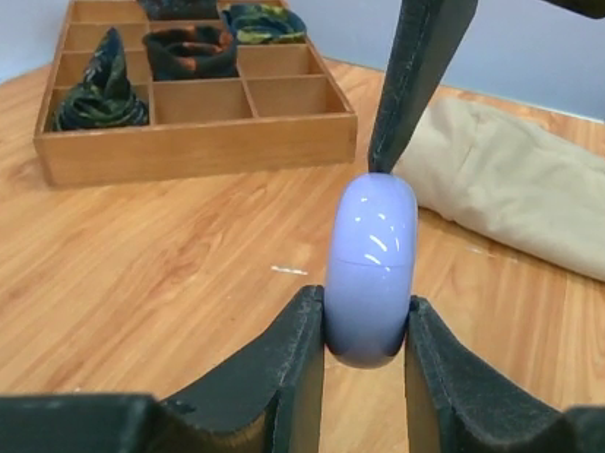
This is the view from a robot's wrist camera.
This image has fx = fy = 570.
**depth of the spot at pixel (94, 72)
In inches, please. A rough figure will do. Number only.**
19

**Does the gap between the lens and the spot at pixel (310, 358) exceed 9 in? Reply YES or NO.**
NO

**Which is at a greater distance from the camera, the spot at pixel (421, 237) or the spot at pixel (439, 307)?**
spot at pixel (421, 237)

